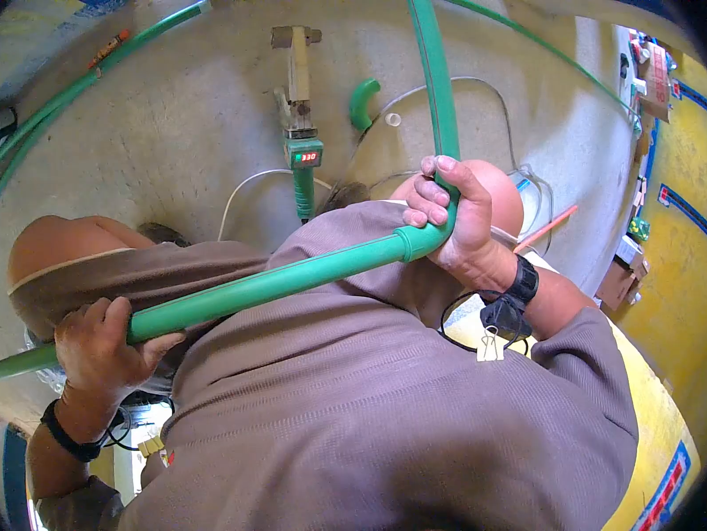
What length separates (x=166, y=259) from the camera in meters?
0.251

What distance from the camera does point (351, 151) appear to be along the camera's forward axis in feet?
1.742

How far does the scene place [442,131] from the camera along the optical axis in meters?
0.225

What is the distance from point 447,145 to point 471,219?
74 mm

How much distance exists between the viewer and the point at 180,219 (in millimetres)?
460

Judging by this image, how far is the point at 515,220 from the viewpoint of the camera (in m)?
0.296

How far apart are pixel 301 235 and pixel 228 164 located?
0.794 ft

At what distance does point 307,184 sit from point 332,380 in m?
0.342

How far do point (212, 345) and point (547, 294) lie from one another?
375 mm

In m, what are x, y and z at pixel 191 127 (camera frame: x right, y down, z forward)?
(-0.286, -0.249, 0.378)

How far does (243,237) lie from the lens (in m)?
0.552

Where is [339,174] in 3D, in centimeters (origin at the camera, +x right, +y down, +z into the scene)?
(-2.8, -19.2, 55.4)

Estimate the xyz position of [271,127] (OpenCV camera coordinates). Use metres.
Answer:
(-0.152, -0.260, 0.449)

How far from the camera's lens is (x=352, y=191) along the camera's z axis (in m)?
0.557

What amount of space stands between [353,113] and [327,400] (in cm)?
49.9

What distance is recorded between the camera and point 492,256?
0.254 meters

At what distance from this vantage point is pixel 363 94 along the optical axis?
452 millimetres
